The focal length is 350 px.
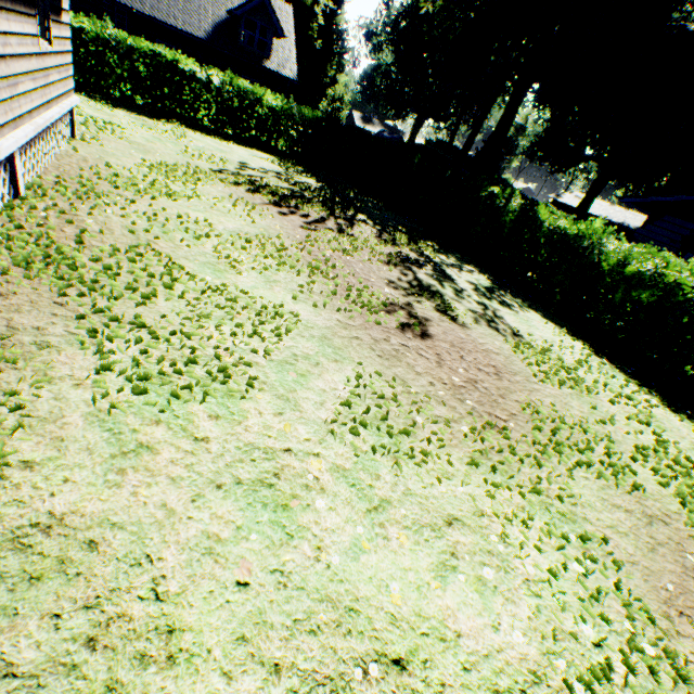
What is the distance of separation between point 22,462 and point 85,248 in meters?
3.40

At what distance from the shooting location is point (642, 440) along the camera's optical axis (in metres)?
5.22

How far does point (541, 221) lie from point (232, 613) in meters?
11.9

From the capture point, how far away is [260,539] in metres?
2.42

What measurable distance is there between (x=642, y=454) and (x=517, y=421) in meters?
1.86

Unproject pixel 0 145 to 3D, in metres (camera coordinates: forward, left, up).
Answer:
(4.22, 4.21, 2.45)

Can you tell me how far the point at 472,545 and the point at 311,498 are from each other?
144cm

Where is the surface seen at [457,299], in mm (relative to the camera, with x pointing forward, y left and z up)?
(7852, -2490, 1067)

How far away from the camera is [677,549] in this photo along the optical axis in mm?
3588

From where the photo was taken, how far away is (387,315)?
233 inches

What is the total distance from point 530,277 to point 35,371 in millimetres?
11480

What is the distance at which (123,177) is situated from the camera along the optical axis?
296 inches

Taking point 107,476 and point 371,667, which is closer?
point 371,667

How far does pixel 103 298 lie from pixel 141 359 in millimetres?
1204

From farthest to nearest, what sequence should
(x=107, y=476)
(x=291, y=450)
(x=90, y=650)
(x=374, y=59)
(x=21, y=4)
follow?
(x=374, y=59) > (x=21, y=4) > (x=291, y=450) > (x=107, y=476) > (x=90, y=650)

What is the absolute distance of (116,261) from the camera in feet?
15.1

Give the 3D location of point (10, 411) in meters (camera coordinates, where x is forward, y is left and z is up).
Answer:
(2.56, 2.48, -0.48)

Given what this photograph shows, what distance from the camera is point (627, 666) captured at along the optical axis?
8.07ft

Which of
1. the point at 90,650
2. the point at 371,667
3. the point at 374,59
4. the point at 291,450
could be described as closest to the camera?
the point at 90,650

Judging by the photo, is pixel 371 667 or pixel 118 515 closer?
pixel 371 667

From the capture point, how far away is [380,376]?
4469 mm

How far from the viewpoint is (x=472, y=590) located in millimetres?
2633

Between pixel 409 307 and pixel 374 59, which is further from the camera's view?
pixel 374 59
